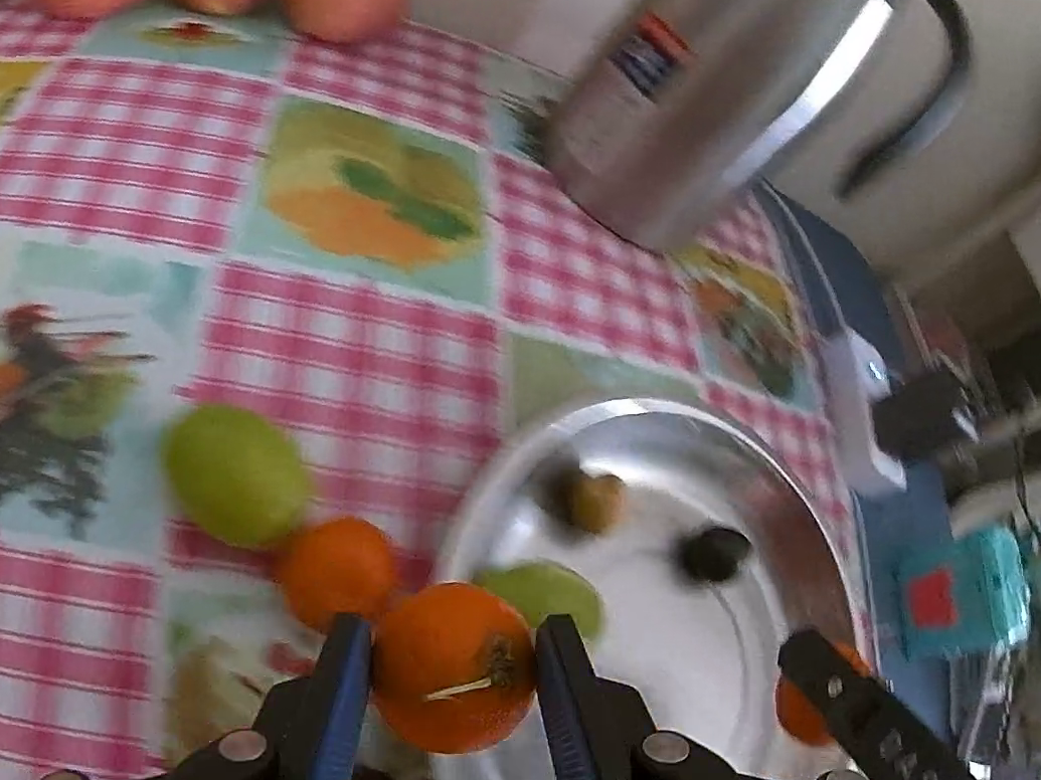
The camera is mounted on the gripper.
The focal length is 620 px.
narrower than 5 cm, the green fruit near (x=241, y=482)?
yes
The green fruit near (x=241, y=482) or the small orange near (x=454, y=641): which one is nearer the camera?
small orange
